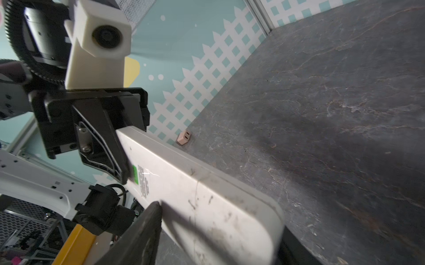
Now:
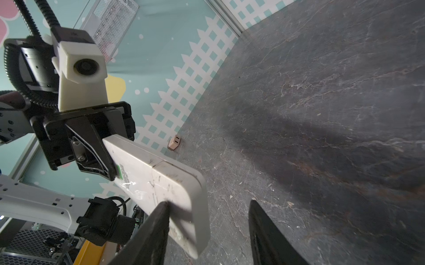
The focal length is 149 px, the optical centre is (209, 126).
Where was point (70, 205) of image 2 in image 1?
[70, 190]
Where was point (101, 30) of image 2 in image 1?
[123, 5]
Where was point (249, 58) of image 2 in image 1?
[281, 61]
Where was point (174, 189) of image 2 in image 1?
moved
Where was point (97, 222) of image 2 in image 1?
[96, 211]
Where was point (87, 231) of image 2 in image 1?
[85, 219]
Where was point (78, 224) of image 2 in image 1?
[76, 211]
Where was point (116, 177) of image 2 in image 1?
moved
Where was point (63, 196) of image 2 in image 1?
[63, 180]
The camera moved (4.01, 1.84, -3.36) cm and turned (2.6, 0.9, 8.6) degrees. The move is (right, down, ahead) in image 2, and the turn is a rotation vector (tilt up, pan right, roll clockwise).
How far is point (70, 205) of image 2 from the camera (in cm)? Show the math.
Match in image 1: (70, 190)
Lens distortion: small, but non-square pixels can throw off triangulation
Depth ~ 36.5 cm
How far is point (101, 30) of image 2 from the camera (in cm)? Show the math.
Match in image 1: (123, 5)
Lens distortion: small, but non-square pixels can throw off triangulation
Depth ~ 45.6 cm
